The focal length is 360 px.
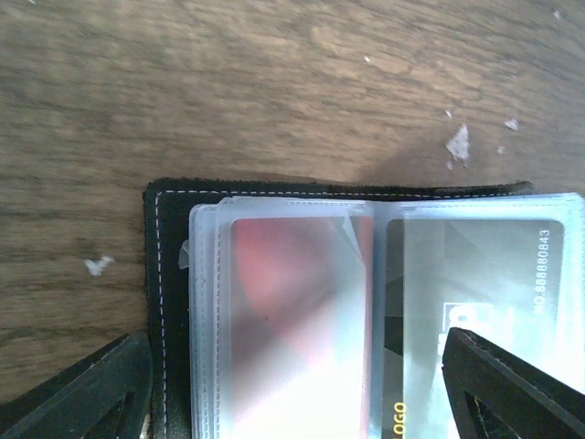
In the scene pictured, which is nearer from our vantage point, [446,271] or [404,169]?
[446,271]

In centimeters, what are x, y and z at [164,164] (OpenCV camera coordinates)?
(-3.7, -1.6, 9.9)

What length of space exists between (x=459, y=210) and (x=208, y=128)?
0.08m

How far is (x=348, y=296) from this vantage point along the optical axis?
121mm

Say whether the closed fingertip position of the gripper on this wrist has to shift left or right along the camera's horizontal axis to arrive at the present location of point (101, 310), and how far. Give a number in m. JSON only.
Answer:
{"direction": "left", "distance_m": 0.051}

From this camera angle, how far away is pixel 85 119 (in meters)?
0.09

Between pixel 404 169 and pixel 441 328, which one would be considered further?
pixel 404 169

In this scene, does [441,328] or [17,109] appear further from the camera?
[441,328]

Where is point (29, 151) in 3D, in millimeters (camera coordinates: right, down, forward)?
(-63, -17, 84)

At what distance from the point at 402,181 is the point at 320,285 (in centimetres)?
5.8

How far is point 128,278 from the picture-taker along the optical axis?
96 millimetres

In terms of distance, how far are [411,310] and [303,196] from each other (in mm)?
54

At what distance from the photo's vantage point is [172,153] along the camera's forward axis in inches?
3.94

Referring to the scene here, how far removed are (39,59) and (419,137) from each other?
12.8cm

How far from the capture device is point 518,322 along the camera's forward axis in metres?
0.11

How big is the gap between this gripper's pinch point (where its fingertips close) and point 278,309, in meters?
0.02

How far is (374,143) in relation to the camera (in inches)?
5.32

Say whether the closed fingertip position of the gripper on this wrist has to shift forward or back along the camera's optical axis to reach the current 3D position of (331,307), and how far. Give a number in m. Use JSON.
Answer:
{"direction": "forward", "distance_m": 0.023}

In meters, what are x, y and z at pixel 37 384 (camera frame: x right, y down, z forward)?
(-0.063, 0.040, 0.087)

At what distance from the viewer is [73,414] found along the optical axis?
6.3 cm

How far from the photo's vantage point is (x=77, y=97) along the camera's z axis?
3.48 inches

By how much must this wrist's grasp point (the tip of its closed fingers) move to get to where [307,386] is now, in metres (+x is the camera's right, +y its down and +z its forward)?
(0.003, 0.018, 0.019)

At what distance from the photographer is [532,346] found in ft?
0.34

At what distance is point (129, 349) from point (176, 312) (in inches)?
0.77

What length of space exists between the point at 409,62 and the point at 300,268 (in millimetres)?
95

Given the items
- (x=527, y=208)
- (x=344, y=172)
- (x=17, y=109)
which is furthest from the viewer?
(x=344, y=172)

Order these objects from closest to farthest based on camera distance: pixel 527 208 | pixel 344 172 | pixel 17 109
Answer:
pixel 17 109
pixel 527 208
pixel 344 172
